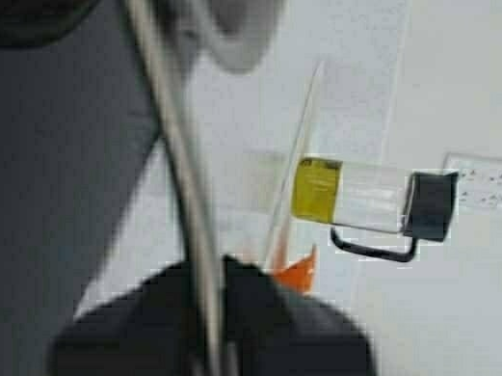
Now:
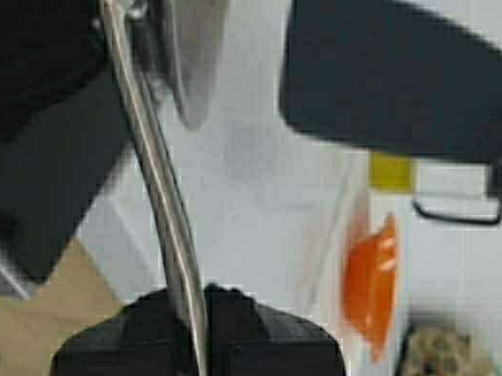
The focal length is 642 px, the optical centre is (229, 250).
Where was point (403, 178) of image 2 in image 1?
[326, 212]
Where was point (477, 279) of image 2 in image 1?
[368, 301]
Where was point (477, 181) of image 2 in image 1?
[395, 219]
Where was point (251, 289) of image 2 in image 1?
hidden
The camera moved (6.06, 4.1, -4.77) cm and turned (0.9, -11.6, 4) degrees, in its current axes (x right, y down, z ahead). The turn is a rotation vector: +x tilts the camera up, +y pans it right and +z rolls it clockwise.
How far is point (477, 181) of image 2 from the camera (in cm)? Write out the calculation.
Match in image 1: (395, 219)
Lens distortion: small
With the camera's turn undone = (395, 219) rotated by (-0.9, 11.6, -4) degrees = (541, 210)
Shift in x = 541 − 477 = 64 px
Pixels from centre = 541 − 229 = 312 px
Depth = (focal length × move right − pixels from centre × move ahead) ÷ shift = (642 × 6.06 − 312 × (-4.77)) ÷ 64 = (3890.52 − (-1488.24)) ÷ 64 = 5378.76 ÷ 64 = 84.0 cm
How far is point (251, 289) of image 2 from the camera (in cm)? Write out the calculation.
Match in image 1: hidden, so can't triangulate
Depth by eye ≈ 50.0 cm
